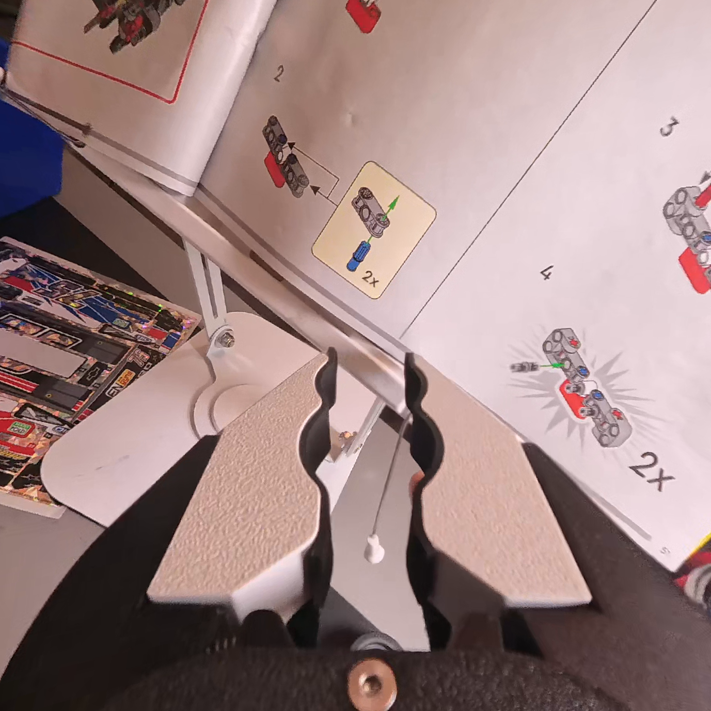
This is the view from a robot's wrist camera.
depth to point (690, 143): 134mm.
point (35, 334) z-depth: 308mm.
point-to-point distance point (64, 343)–point (690, 143): 366mm.
